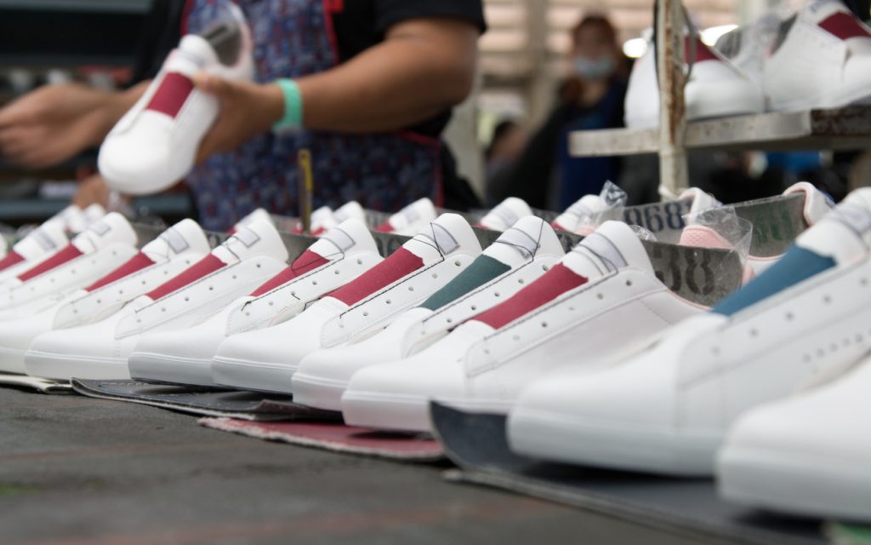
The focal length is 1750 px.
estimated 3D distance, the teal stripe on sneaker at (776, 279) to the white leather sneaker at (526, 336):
14.7 cm
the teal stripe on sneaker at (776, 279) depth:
91.2 cm
